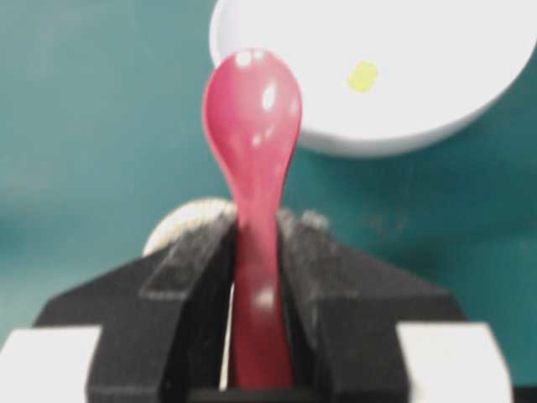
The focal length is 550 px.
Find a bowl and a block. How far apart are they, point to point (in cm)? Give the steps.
Bowl: at (403, 51), depth ≈ 31.8 cm
Block: at (362, 76), depth ≈ 30.4 cm
Offset in the image plane ≈ 3.2 cm
Depth offset = 31.8 - 30.4 = 1.4 cm
Total distance = √(offset in the image plane² + depth offset²) = √(3.2² + 1.4²) = 3.5 cm
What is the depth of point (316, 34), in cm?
32.1
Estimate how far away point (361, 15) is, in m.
0.326
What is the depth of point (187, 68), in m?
0.354
